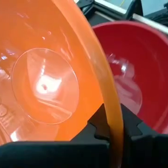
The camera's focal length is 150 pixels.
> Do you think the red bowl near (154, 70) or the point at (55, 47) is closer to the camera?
The point at (55, 47)
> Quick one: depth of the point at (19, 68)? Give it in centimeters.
15.9 centimeters
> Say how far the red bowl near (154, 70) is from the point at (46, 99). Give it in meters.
0.205 meters
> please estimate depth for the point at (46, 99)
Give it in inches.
6.1 inches
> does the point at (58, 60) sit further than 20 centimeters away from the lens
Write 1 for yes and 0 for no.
0
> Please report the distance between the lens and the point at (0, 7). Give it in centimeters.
12.8 centimeters
